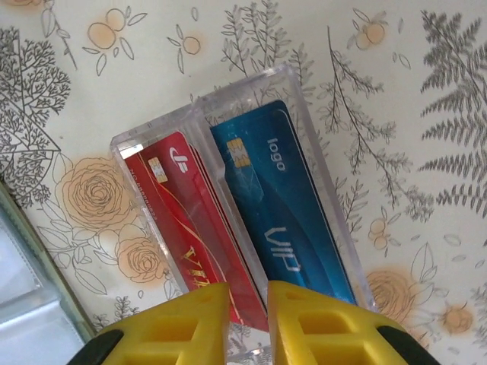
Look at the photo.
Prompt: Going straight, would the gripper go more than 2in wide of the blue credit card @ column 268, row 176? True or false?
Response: false

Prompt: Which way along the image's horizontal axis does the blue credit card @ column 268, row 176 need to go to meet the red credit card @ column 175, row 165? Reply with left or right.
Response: left

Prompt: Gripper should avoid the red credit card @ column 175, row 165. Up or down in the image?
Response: down

